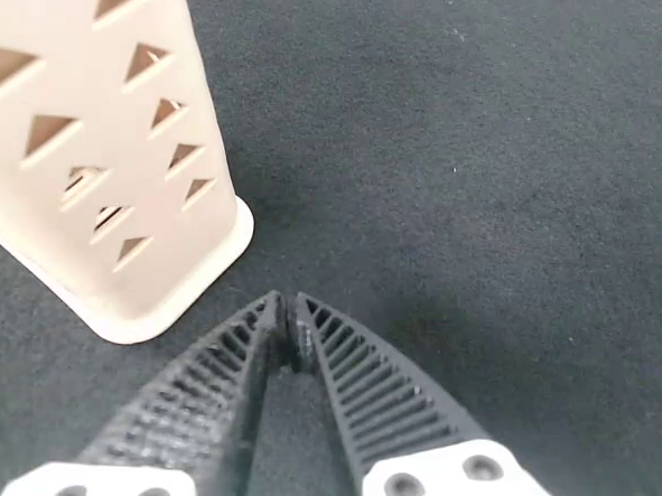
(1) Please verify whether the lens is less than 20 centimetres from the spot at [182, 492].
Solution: Yes
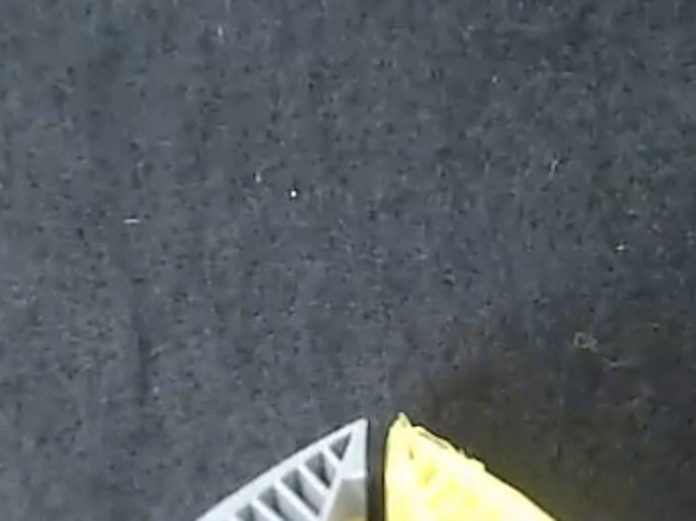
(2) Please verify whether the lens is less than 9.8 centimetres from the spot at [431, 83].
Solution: No
